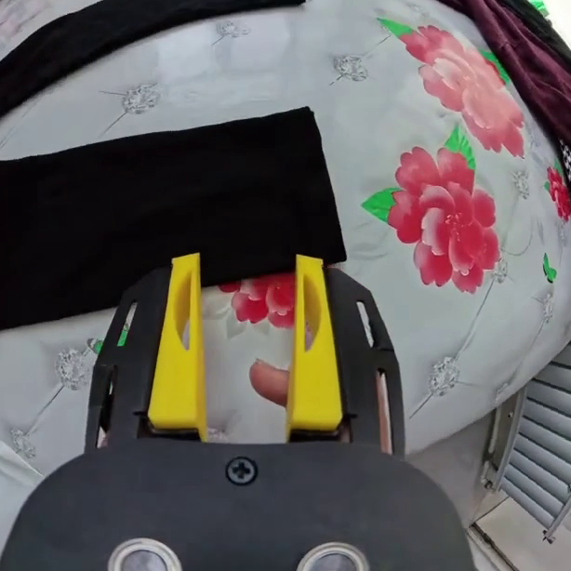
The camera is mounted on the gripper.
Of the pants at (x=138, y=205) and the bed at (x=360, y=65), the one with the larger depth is the bed.
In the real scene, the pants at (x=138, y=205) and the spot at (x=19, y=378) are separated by 23.2 cm, point to point.
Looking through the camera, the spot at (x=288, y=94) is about 22.0 cm away.
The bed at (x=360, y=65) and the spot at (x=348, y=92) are 5.4 cm apart.
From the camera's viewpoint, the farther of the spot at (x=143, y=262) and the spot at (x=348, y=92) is the spot at (x=348, y=92).
